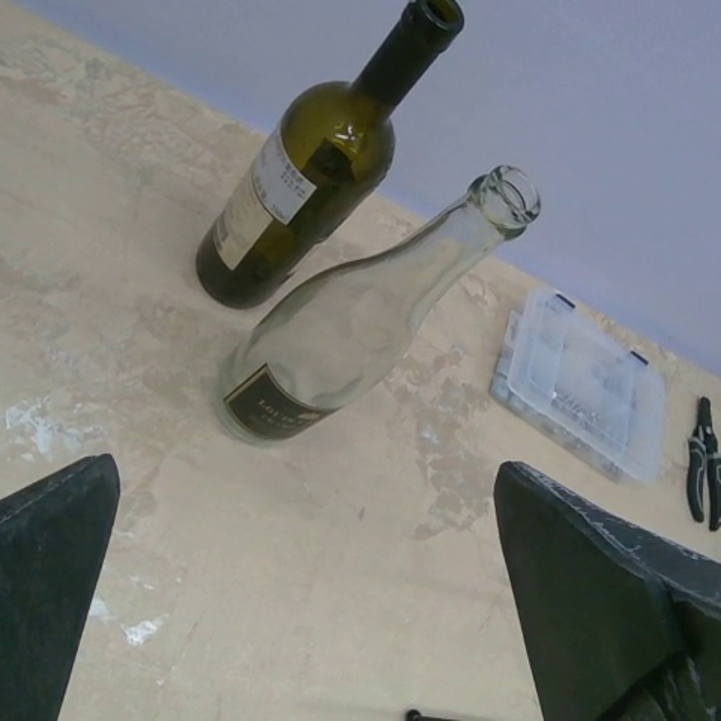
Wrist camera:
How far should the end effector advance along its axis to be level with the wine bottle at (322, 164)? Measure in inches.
about 10.6 in
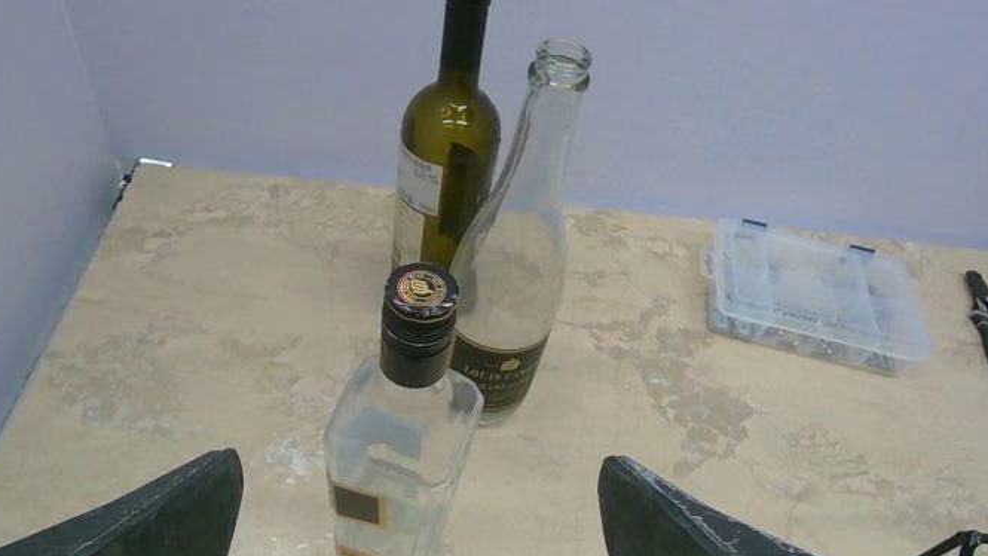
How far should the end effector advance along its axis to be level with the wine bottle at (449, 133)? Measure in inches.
about 13.3 in
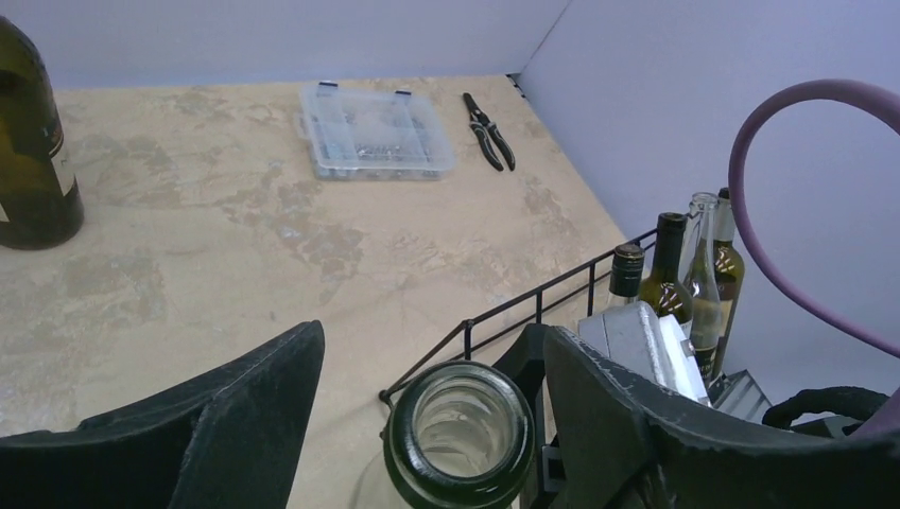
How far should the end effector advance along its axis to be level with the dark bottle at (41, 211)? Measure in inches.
about 7.8 in
